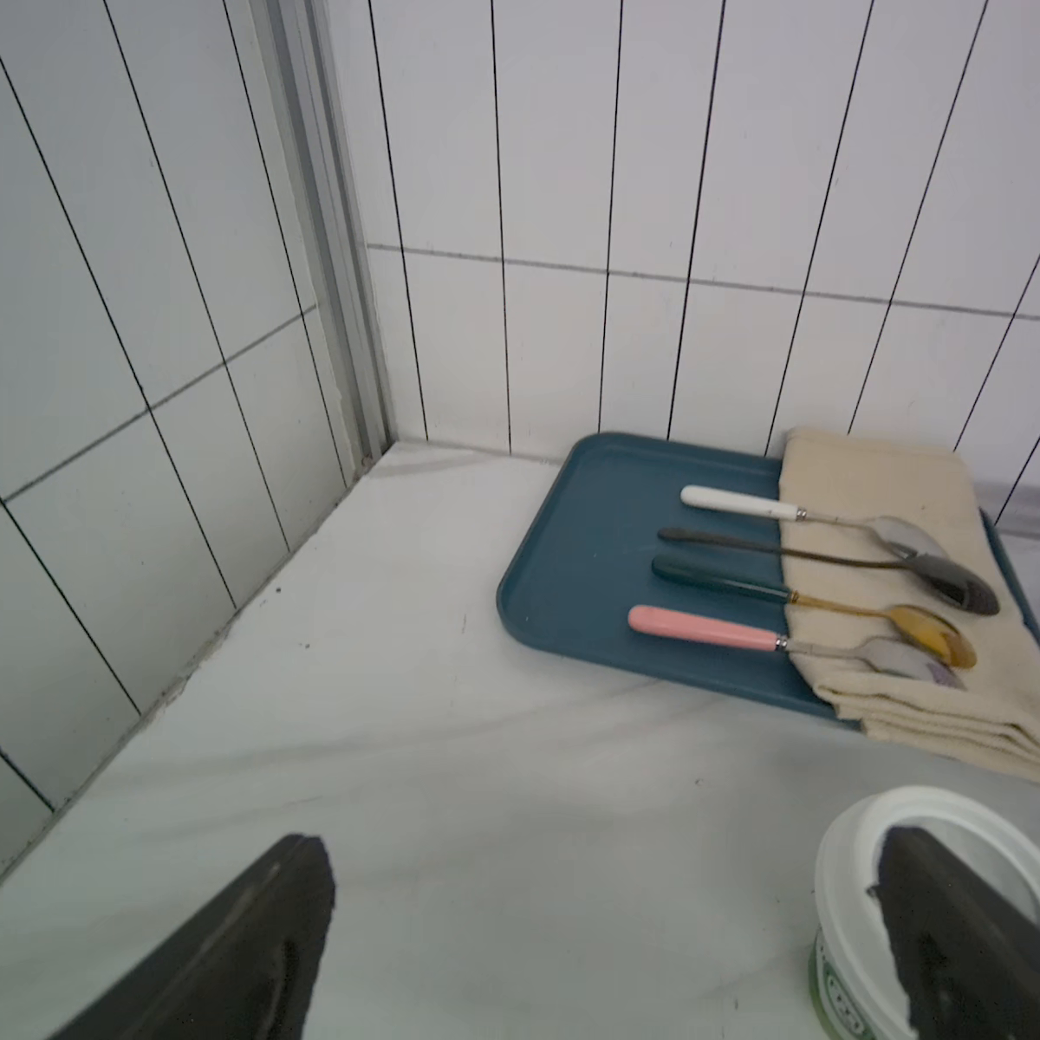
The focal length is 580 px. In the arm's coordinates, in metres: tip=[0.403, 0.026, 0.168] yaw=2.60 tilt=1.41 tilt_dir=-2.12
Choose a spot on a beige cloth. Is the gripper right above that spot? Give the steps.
Beige cloth: at (1005, 724)
Where the gripper would land: below the image
Gap right in the image ≈ 0.192 m
Gap up in the image ≈ 0.110 m
Image right, in the arm's axes = (cos(yaw), sin(yaw)) = (cos(2.60), sin(2.60)) = (-0.857, 0.516)
Image up, in the arm's axes = (-sin(yaw), cos(yaw)) = (-0.516, -0.857)
Move = gap right * image right + gap up * image up = 0.192 * (-0.857, 0.516) + 0.110 * (-0.516, -0.857) = (-0.221, 0.005) m
Target = tip + move = (0.403, 0.026) + (-0.221, 0.005) = (0.182, 0.031) m
Length of the move = sqrt((-0.221)^2 + 0.005^2) = 0.221 m
Lined up (within 0.02 m)? 0.221 >= 0.02, so no
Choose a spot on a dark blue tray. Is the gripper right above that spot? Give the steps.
Dark blue tray: at (578, 575)
Where the gripper would land: below the image
Gap right in the image ≈ 0.007 m
Gap up in the image ≈ 0.226 m
Image right, in the arm's axes = (cos(yaw), sin(yaw)) = (cos(2.60), sin(2.60)) = (-0.857, 0.516)
Image up, in the arm's axes = (-sin(yaw), cos(yaw)) = (-0.516, -0.857)
Move = gap right * image right + gap up * image up = 0.007 * (-0.857, 0.516) + 0.226 * (-0.516, -0.857) = (-0.123, -0.190) m
Target = tip + move = (0.403, 0.026) + (-0.123, -0.190) = (0.280, -0.164) m
Length of the move = sqrt((-0.123)^2 + (-0.190)^2) = 0.226 m
Lined up (within 0.02 m)? 0.226 >= 0.02, so no
